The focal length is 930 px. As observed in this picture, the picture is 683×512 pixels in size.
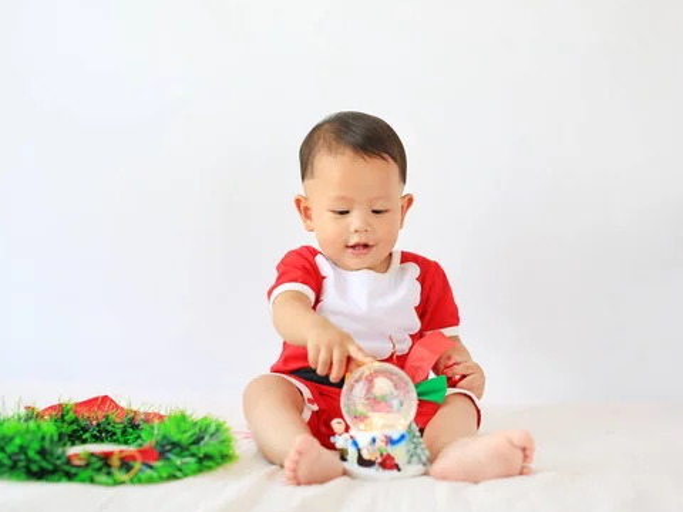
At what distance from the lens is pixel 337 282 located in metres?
1.36

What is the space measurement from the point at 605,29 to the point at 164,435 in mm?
1272

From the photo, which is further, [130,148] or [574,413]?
[130,148]

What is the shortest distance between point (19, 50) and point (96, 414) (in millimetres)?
1153

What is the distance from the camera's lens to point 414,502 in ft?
3.00

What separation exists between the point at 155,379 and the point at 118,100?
616 millimetres

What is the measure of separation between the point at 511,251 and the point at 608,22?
50cm

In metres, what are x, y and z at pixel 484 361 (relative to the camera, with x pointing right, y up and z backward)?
(0.30, -0.22, -1.92)

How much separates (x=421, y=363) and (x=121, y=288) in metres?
0.98

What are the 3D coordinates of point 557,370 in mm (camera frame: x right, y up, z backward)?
(446, -237, -1914)

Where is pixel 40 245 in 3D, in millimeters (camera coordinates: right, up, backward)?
(-671, 24, -2067)

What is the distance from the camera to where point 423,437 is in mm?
1206

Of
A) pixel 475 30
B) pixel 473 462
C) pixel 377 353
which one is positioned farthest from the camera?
pixel 475 30

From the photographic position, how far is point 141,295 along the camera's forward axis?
6.66 ft

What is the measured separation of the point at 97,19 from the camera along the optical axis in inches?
79.2

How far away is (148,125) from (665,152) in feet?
3.53

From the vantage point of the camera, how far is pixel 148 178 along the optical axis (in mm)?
2007

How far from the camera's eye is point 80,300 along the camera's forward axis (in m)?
2.06

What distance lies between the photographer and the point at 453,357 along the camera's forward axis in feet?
4.44

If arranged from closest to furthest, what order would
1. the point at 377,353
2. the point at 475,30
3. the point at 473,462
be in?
the point at 473,462 → the point at 377,353 → the point at 475,30

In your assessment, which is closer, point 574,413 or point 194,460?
point 194,460

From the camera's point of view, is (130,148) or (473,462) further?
(130,148)

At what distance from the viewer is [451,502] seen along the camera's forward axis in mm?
909
